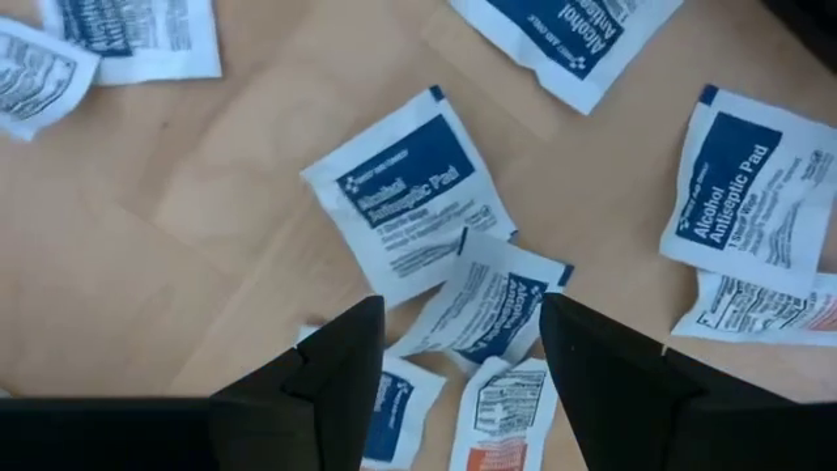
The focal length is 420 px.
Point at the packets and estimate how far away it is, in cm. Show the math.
Position in the image: (408, 196)
Endpoints: (345, 240), (481, 156)
Span in the image = sqrt((481 - 345)^2 + (240 - 156)^2) = 160 px
Actual span: about 4.8 cm
Distance from the camera = focal length * actual span / span in the image = 420 * 4.8 / 160 = 12.6 cm
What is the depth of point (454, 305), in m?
0.135
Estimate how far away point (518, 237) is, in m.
0.128
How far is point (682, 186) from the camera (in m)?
0.122
